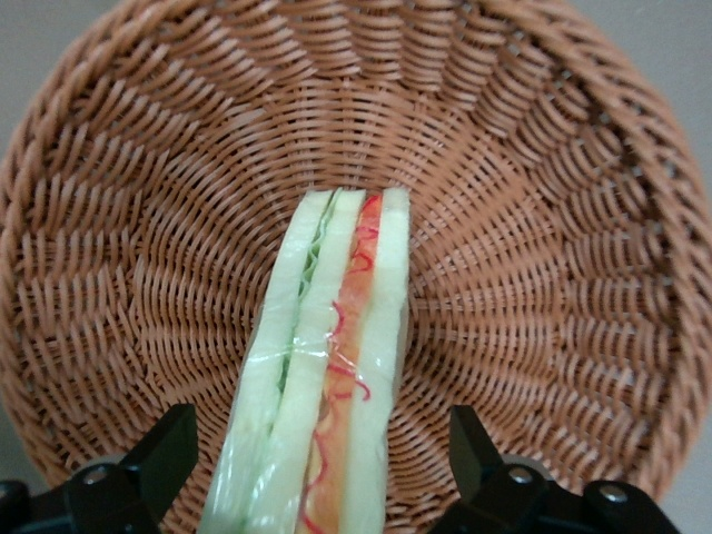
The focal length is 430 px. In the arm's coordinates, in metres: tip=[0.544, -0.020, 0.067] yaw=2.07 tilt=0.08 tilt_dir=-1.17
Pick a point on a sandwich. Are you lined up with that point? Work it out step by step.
Sandwich: at (334, 368)
Where the gripper would land: (327, 410)
Gap right in the picture ≈ 0.006 m
Gap up in the picture ≈ 0.025 m
Picture right, in the arm's axes = (cos(yaw), sin(yaw)) = (cos(2.07), sin(2.07)) = (-0.479, 0.878)
Picture up, in the arm's axes = (-sin(yaw), cos(yaw)) = (-0.878, -0.479)
Move = gap right × picture right + gap up × picture up = 0.006 × (-0.479, 0.878) + 0.025 × (-0.878, -0.479) = (-0.025, -0.007) m
New position = tip + move = (0.544, -0.020) + (-0.025, -0.007) = (0.519, -0.027) m
Length of the move = √((-0.025)² + (-0.007)²) = 0.026 m
Lined up (within 0.02 m)? 0.026 ≥ 0.02, so no
